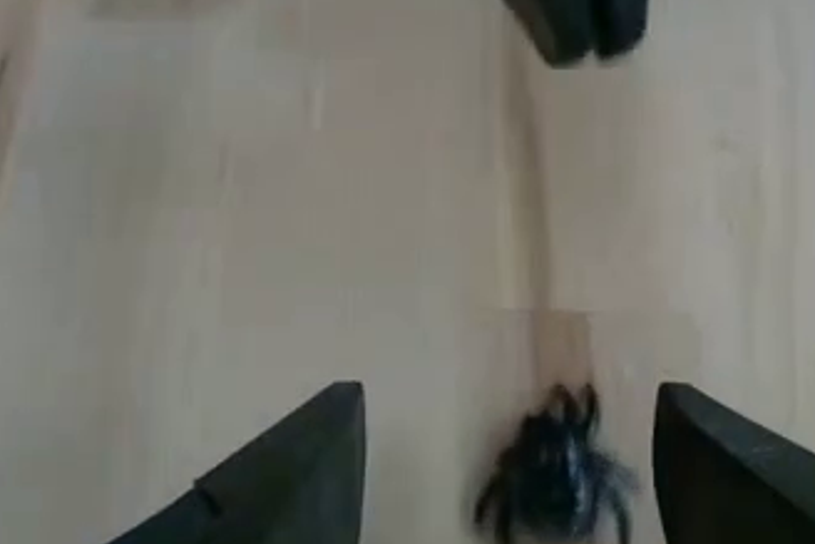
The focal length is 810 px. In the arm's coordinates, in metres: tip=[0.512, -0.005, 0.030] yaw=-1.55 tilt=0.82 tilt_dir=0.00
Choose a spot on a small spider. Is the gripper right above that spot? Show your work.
Small spider: at (562, 480)
Going straight down, the gripper lands at: (504, 477)
Gap right in the image ≈ 0.009 m
Gap up in the image ≈ 0.000 m
Image right, in the arm's axes = (cos(yaw), sin(yaw)) = (cos(-1.55), sin(-1.55)) = (0.021, -1.000)
Image up, in the arm's axes = (-sin(yaw), cos(yaw)) = (1.000, 0.021)
Move = gap right × image right + gap up × image up = 0.009 × (0.021, -1.000) + 0.000 × (1.000, 0.021) = (0.000, -0.009) m
New position = tip + move = (0.512, -0.005) + (0.000, -0.009) = (0.512, -0.014) m
Length of the move = √(0.000² + (-0.009)²) = 0.009 m
Lined up (within 0.02 m)? 0.009 < 0.02, so yes
